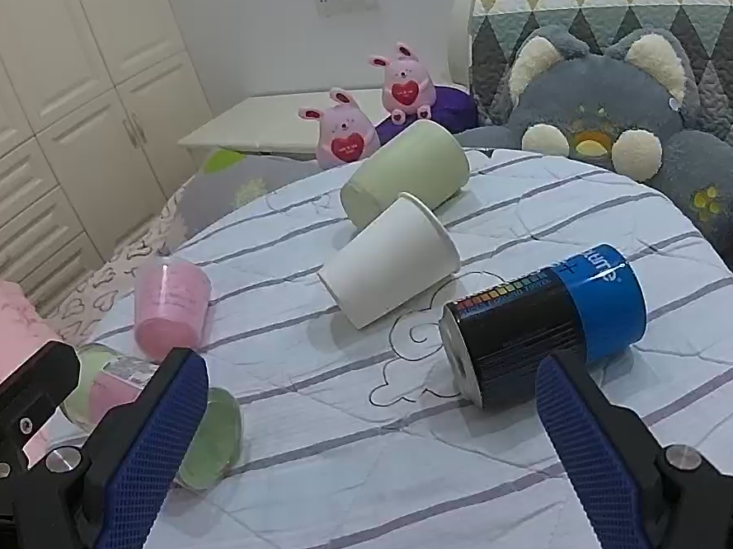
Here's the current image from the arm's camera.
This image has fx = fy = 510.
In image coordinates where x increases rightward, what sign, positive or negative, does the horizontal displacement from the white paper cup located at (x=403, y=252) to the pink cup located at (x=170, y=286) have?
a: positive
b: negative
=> b
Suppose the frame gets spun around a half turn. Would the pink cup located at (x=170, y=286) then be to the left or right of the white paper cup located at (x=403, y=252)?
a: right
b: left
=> a
